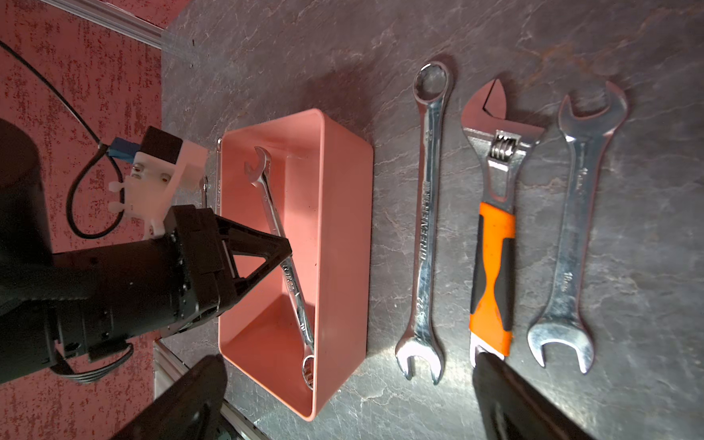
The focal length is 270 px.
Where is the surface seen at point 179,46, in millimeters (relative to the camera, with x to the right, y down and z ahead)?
(-380, -355, 578)

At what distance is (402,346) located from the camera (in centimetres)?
25.5

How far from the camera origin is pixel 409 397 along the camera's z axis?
258mm

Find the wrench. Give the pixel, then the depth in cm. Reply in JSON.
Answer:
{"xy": [296, 299], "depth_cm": 26.2}

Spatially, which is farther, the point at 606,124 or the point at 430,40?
the point at 430,40

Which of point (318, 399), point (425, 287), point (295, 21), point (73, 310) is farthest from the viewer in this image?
point (295, 21)

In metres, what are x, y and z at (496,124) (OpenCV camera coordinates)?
(0.106, -0.065, 0.200)

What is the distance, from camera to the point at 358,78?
288 millimetres

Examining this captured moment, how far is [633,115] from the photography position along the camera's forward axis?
0.167 meters

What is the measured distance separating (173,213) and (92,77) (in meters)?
0.674

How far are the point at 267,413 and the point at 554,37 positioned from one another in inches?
20.12

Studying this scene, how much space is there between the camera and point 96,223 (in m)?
0.596

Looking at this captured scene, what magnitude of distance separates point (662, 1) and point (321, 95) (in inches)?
10.69

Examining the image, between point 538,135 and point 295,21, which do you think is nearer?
point 538,135

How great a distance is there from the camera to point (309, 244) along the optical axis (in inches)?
13.15

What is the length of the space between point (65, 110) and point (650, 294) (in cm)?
90.5

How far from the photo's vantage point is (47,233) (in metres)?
0.114

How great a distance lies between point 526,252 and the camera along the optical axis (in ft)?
0.659
